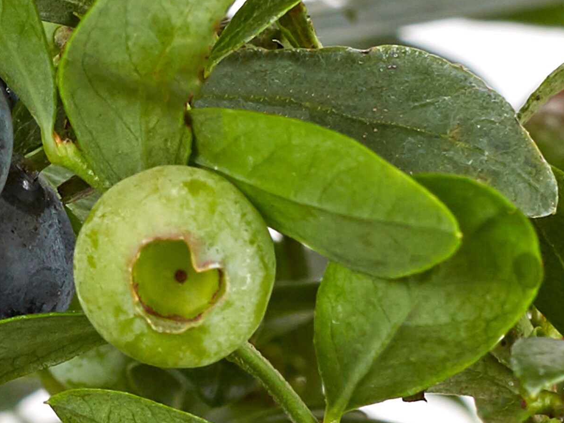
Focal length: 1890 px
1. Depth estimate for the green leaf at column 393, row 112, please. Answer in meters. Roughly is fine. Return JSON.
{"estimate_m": 0.12}
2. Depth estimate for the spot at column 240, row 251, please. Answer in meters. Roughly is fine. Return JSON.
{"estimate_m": 0.12}
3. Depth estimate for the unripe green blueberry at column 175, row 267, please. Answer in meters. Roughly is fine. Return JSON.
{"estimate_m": 0.12}
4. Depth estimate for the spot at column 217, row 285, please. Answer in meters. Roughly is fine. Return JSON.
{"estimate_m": 0.12}
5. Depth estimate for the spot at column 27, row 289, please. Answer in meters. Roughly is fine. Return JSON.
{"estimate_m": 0.13}
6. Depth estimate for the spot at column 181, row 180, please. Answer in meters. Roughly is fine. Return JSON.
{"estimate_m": 0.11}
